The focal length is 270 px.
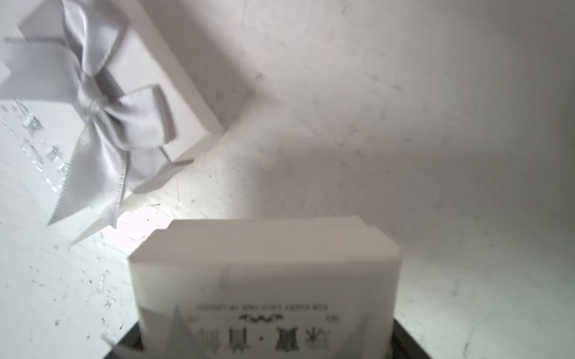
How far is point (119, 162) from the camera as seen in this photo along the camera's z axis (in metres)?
0.098

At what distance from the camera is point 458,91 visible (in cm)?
13.5

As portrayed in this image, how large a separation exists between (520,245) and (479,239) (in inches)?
0.79

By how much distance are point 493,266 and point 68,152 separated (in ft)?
0.653

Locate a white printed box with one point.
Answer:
(264,289)

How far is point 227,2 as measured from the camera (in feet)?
0.409

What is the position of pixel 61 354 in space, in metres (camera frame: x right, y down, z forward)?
(-0.127, 0.091, 0.151)

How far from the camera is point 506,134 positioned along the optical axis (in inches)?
5.46

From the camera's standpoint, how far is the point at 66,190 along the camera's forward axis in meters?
0.097

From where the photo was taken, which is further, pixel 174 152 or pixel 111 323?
pixel 111 323

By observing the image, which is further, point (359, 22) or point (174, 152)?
point (359, 22)

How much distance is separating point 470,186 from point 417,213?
0.092 ft

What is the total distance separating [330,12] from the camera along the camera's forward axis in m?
0.127

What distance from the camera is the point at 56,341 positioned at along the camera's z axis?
0.491 ft

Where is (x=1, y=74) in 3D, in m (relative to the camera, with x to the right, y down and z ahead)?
(-0.108, -0.037, 0.094)

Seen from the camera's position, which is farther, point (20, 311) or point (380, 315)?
point (20, 311)

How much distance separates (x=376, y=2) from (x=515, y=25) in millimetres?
64

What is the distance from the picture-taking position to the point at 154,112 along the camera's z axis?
9.6 centimetres
